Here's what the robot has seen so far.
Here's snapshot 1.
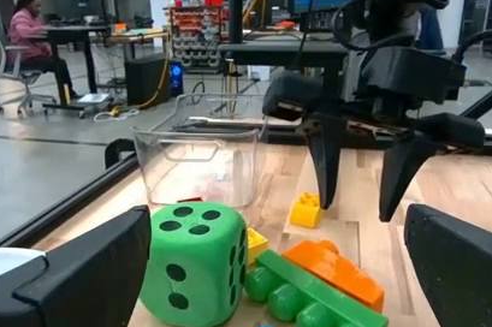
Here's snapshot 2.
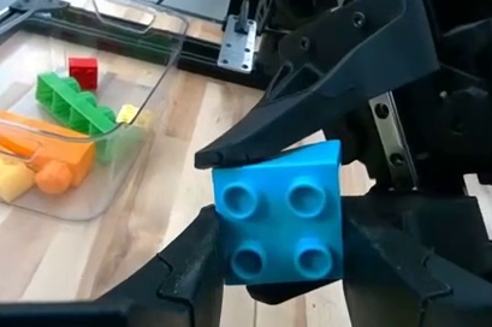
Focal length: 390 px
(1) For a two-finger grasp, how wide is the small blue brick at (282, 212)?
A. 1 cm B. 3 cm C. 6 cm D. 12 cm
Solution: B.
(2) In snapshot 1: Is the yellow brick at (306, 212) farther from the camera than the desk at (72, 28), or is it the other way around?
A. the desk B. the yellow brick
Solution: A.
